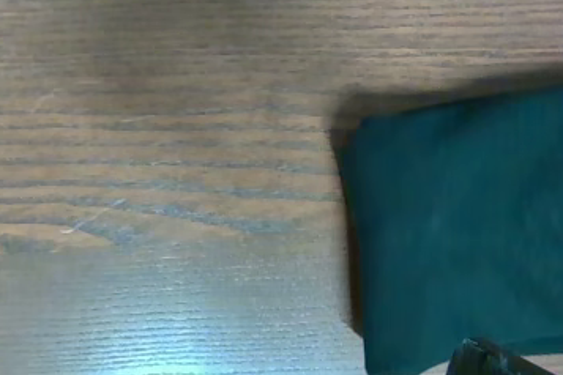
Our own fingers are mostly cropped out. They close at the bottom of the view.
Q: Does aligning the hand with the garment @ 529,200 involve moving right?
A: yes
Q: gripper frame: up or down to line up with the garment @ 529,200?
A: Down.
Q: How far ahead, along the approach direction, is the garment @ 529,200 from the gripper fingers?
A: 17.3 centimetres.
